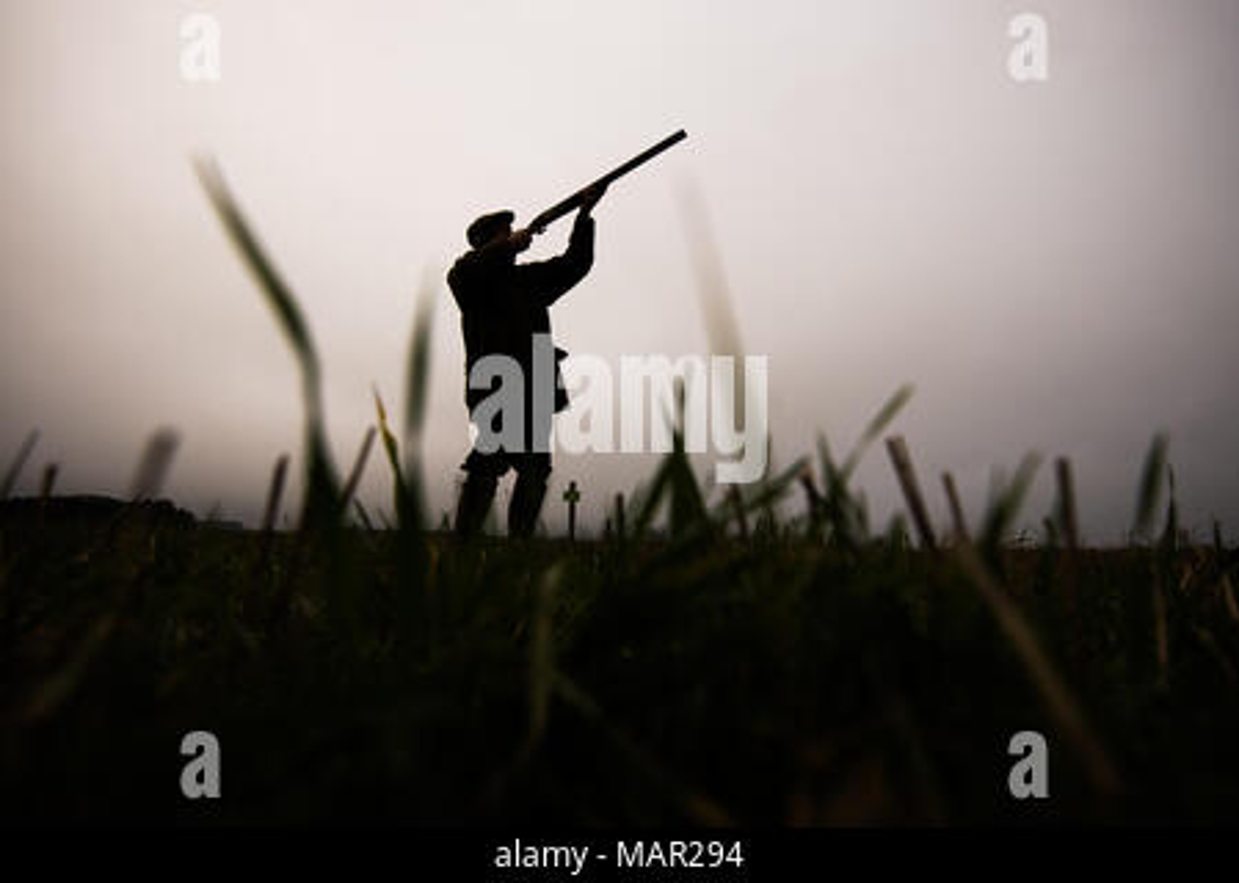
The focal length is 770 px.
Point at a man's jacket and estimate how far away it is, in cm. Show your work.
Location: (514, 304)
Endpoints: (464, 401), (578, 216)
Apparent size = √((578 − 464)² + (401 − 216)²) = 217 px
Physical size ≈ 109.6 cm
Depth = focal length × physical size ÷ apparent size = 770 × 109.6 ÷ 217 = 388.9 cm
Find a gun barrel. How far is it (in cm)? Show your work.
Location: (605, 180)
Endpoints: (531, 227), (685, 133)
Apparent size = √((685 − 531)² + (227 − 133)²) = 180 px
Physical size ≈ 100.9 cm
Depth = focal length × physical size ÷ apparent size = 770 × 100.9 ÷ 180 = 431.6 cm
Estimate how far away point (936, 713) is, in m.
0.97
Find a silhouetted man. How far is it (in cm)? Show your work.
Location: (511, 335)
Endpoints: (509, 533), (514, 216)
Apparent size = √((514 − 509)² + (533 − 216)²) = 317 px
Physical size ≈ 159.9 cm
Depth = focal length × physical size ÷ apparent size = 770 × 159.9 ÷ 317 = 388.4 cm
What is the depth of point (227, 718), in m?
0.97
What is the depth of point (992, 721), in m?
0.96
